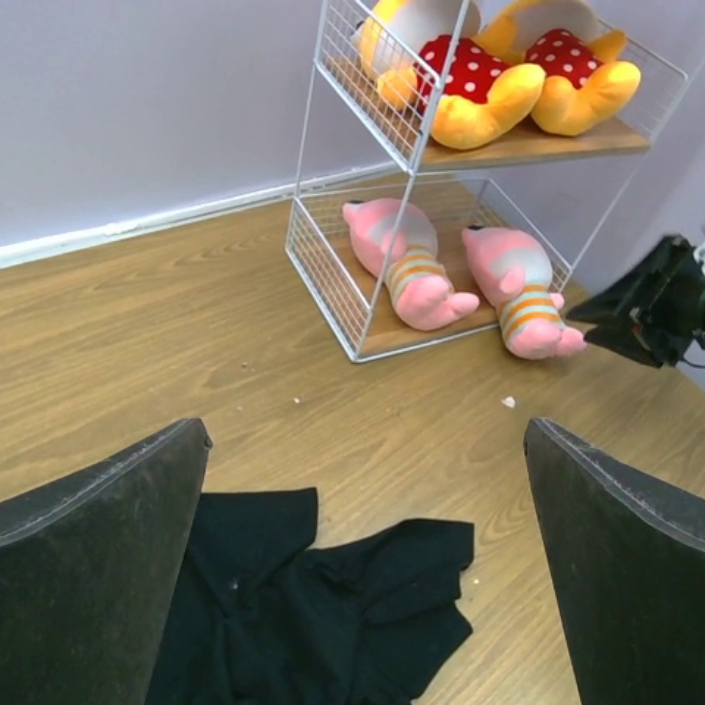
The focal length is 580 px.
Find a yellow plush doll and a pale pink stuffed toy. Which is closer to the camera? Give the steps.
Yellow plush doll: pixel (551, 35), depth ≈ 53.8 cm
Pale pink stuffed toy: pixel (511, 270), depth ≈ 67.9 cm
Depths: 53.8 < 67.9
Answer: yellow plush doll
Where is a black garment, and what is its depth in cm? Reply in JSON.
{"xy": [276, 623], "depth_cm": 42.2}
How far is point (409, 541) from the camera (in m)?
0.508
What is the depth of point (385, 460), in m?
0.568
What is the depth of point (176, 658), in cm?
40.1
